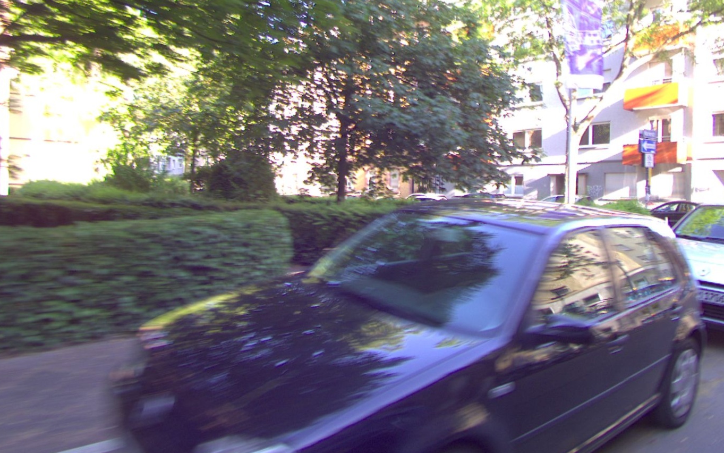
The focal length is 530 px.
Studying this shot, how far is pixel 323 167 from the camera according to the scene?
18.3m

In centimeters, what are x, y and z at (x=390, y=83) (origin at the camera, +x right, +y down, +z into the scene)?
(60, -295, 1112)

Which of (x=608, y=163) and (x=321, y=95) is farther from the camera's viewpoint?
(x=608, y=163)

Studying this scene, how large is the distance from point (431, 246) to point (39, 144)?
47.7 metres

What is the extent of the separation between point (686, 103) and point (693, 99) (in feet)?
1.17

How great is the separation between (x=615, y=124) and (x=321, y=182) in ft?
58.8

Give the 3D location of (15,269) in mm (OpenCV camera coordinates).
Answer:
(-2679, 312, 4150)

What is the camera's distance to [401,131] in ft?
34.9

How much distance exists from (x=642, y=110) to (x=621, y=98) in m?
1.36

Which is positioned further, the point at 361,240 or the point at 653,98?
the point at 653,98

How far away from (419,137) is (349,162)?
283 inches

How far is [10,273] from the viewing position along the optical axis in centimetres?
414

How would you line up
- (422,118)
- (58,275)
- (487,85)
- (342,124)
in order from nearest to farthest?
(58,275) < (422,118) < (487,85) < (342,124)

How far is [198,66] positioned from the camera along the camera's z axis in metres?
7.82

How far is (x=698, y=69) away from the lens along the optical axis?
24.9m

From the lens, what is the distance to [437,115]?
362 inches

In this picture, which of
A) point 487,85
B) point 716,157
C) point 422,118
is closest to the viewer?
point 422,118

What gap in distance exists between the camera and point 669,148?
82.1 ft

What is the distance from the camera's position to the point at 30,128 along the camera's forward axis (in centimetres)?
4250

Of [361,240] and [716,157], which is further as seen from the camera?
[716,157]

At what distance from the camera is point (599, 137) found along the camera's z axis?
109ft

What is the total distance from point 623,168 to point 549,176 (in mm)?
4438

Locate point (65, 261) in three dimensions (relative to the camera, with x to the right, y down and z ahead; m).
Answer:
(-2.47, 0.28, 4.47)
